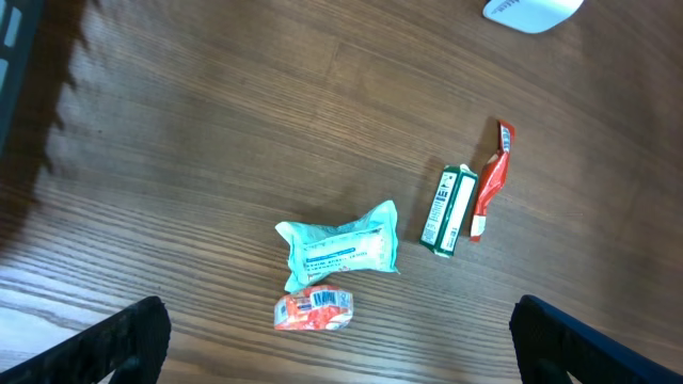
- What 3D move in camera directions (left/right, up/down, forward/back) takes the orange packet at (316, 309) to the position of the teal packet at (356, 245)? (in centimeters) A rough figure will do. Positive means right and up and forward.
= [+4, +6, +1]
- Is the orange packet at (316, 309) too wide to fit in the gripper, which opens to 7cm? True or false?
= false
